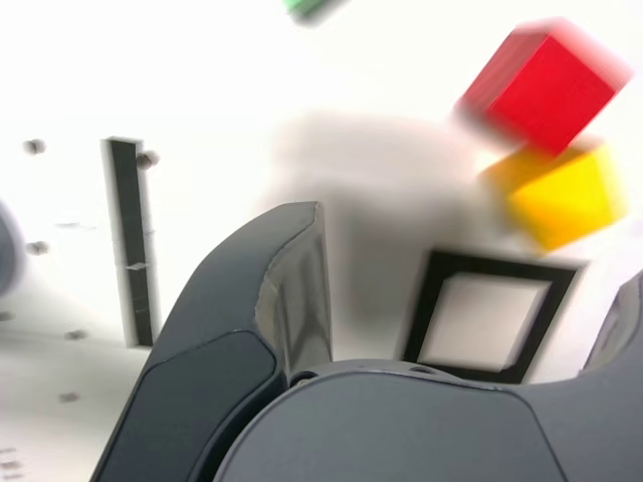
Query: If I'm looking through this camera, how far away is pixel x=575, y=130?
Result: 16.5cm
Query: When you look at this picture and think about how far things are from the camera, which would you say is nearer, pixel x=287, y=87 or pixel x=462, y=333?
Result: pixel x=287, y=87
Query: How far does the camera sit from pixel x=521, y=148?
Result: 20.7cm
